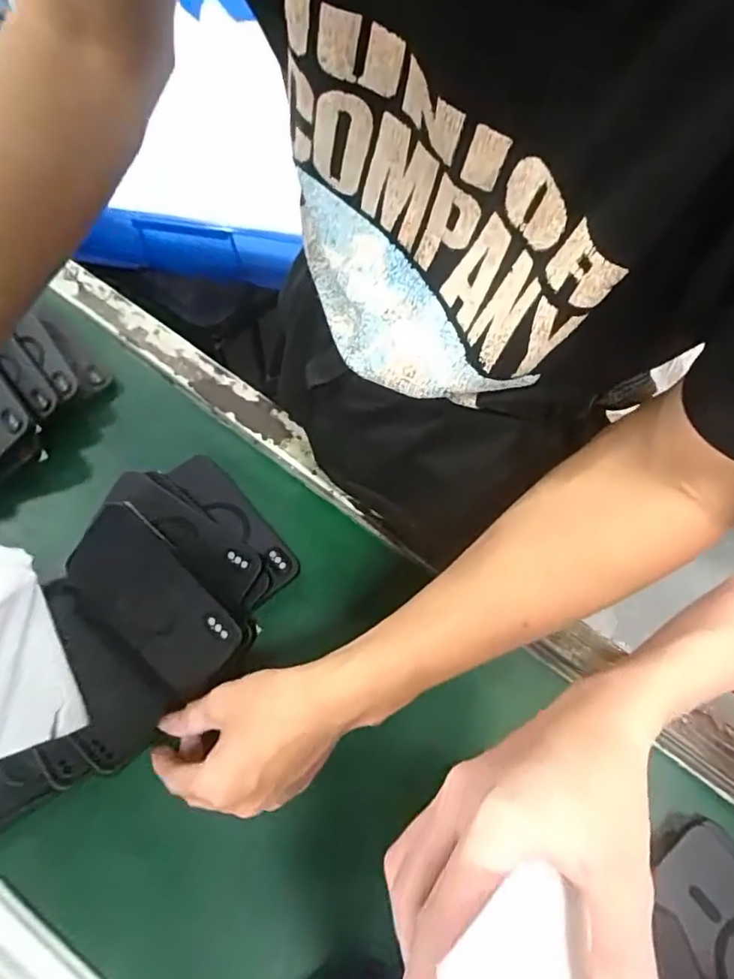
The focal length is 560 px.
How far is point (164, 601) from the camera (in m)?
0.403
